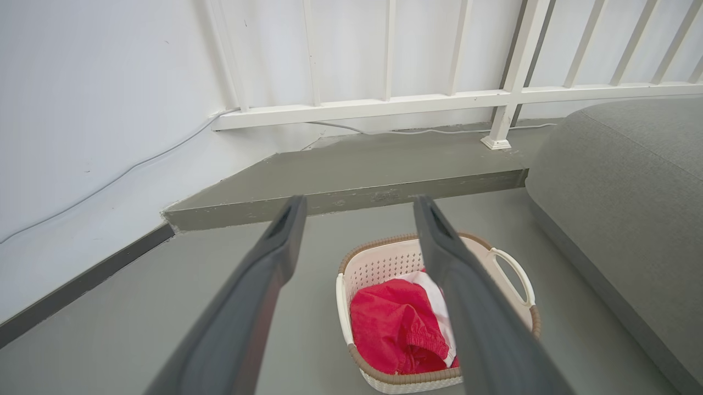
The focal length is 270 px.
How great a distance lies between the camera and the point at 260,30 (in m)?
0.71

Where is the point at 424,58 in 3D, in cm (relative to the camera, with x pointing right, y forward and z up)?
(25.6, 93.9, 46.1)

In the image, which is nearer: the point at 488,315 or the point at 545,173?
the point at 488,315

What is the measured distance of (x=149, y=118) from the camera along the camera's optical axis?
1.893ft

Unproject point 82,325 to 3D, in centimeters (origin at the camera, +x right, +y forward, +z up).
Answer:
(-56.6, 52.7, -28.8)

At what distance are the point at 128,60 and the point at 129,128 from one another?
137 mm

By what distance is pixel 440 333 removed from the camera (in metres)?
0.45

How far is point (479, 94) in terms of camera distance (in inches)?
30.75

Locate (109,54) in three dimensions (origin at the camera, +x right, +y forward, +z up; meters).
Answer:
(-0.459, 0.483, 0.255)

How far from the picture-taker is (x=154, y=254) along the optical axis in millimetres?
676

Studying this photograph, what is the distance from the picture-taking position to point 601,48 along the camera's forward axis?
2.769 ft

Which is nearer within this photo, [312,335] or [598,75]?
[312,335]

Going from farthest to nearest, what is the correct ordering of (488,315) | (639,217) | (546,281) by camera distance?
(546,281) > (639,217) > (488,315)

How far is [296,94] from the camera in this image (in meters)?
0.89

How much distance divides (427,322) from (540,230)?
0.44m

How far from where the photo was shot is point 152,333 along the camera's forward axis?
20.28 inches

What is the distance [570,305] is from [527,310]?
8.95 inches

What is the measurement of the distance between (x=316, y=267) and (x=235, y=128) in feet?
1.40

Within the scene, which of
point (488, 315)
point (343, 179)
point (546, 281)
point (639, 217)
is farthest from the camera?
point (343, 179)

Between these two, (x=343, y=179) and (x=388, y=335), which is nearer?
(x=388, y=335)

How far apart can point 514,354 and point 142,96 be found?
72.6cm

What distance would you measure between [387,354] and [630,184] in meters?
0.47

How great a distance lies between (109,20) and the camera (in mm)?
464
